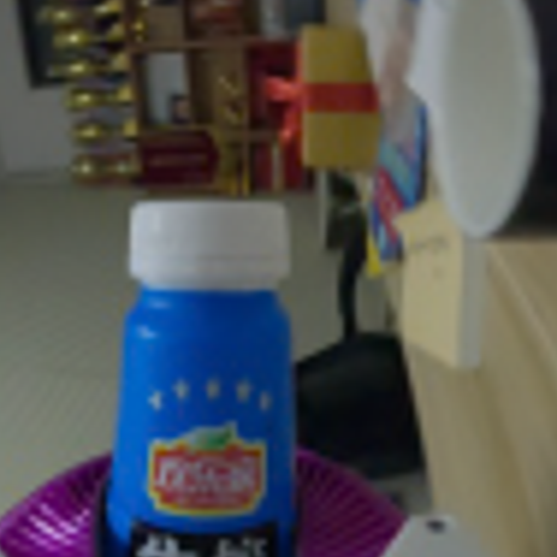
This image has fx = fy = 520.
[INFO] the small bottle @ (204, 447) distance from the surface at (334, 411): 5 ft
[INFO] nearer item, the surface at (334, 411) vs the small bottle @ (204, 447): the small bottle @ (204, 447)
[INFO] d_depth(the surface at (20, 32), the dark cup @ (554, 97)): 9 ft
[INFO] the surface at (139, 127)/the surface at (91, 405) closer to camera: the surface at (91, 405)
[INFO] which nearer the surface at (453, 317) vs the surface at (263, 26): the surface at (453, 317)
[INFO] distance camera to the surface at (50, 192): 11 ft
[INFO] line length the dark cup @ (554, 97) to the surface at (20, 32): 12 ft
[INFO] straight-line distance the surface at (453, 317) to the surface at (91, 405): 6 ft
